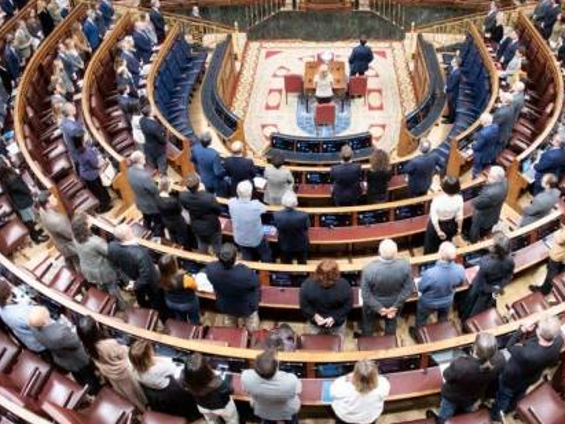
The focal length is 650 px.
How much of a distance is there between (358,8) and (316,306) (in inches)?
533

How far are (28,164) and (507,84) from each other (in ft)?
27.7

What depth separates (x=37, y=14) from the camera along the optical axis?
15.6 metres

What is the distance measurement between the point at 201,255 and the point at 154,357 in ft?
7.17

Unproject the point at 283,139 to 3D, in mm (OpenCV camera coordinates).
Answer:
(33, -1192, 10716)

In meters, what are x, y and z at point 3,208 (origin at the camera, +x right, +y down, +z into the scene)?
(-3.82, -0.06, 9.34)

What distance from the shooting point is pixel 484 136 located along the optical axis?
9.29m

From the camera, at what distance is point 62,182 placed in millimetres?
9921

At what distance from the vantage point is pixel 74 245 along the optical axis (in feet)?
24.7

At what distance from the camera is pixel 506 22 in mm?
15717

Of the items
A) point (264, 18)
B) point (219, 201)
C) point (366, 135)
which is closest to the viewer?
point (219, 201)

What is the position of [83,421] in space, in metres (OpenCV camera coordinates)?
(-1.67, 1.76, 5.74)

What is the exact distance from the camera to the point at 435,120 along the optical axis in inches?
471

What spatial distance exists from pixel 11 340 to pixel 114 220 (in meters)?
3.22

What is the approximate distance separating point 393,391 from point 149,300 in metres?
3.01

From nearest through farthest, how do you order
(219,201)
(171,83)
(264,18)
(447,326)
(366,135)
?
(447,326)
(219,201)
(366,135)
(171,83)
(264,18)

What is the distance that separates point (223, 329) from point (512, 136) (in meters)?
6.58

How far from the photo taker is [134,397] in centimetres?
609

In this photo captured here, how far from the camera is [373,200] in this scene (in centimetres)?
867

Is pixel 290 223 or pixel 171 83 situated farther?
pixel 171 83

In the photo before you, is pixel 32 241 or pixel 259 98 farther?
pixel 259 98

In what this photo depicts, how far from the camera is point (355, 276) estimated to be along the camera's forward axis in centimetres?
721

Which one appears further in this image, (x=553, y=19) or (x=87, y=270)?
(x=553, y=19)
